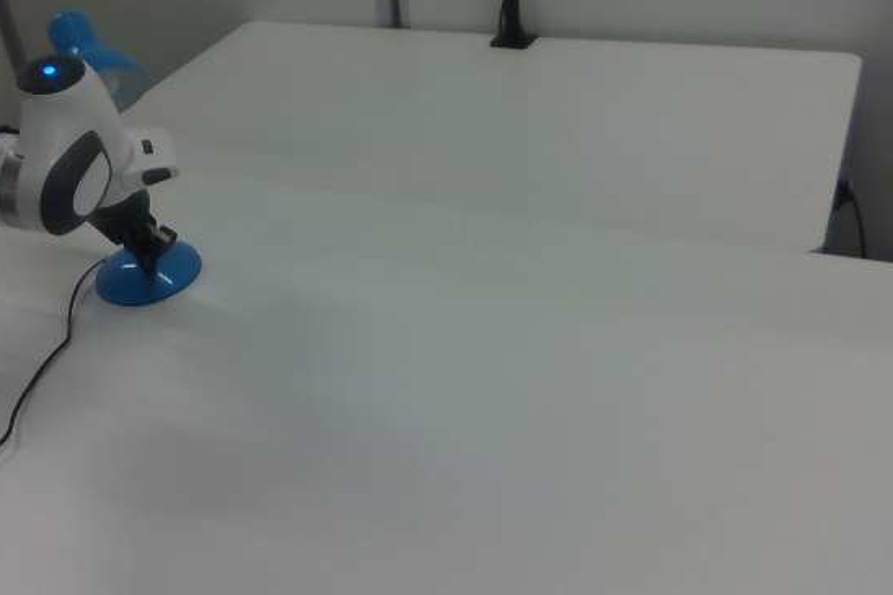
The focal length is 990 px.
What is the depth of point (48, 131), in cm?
98.3
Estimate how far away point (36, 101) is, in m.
0.983
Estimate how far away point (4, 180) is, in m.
0.977
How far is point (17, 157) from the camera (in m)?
0.982
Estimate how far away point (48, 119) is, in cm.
98.4
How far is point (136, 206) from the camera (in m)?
1.159
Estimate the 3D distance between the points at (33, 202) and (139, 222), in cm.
21.3
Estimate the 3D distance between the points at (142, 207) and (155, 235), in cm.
4.6
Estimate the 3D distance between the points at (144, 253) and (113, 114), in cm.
24.4
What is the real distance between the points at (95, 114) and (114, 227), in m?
0.183
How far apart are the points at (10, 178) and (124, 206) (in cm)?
18.4
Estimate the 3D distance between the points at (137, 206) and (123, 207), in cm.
2.2
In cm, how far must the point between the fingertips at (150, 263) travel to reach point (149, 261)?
2.3
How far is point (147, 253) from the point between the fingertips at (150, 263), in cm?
4.6
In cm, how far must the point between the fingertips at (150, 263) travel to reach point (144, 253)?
5.2
